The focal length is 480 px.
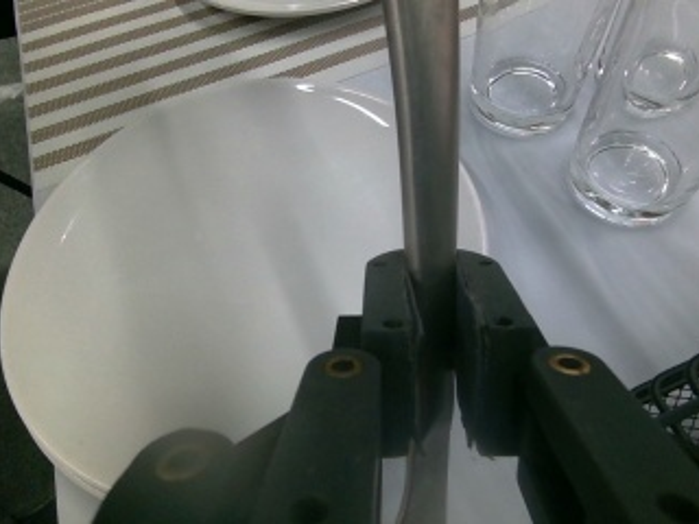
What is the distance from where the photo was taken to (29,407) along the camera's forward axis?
0.180 meters

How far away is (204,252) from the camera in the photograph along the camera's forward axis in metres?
0.226

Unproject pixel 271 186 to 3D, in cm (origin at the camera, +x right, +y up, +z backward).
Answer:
(-3.8, 3.7, -23.9)

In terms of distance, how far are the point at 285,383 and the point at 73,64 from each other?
267mm

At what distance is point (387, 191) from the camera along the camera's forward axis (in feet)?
0.735

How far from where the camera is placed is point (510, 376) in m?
0.072

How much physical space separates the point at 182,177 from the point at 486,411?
0.212 metres

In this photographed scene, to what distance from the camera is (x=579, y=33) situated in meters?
0.194

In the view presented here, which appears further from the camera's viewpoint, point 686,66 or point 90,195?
point 90,195

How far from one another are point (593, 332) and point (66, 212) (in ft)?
0.787

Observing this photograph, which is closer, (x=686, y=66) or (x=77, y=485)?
(x=686, y=66)

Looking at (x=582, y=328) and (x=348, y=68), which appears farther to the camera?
(x=348, y=68)

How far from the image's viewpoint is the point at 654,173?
183mm

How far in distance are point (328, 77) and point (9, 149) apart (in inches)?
52.45

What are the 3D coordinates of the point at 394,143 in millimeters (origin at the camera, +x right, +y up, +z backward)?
(22, 58, -231)

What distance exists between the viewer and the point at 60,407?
18.3cm

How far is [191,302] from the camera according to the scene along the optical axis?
213 millimetres

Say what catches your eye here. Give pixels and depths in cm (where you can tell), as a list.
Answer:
- plate [147,271]: 22.2 cm
- knife [422,132]
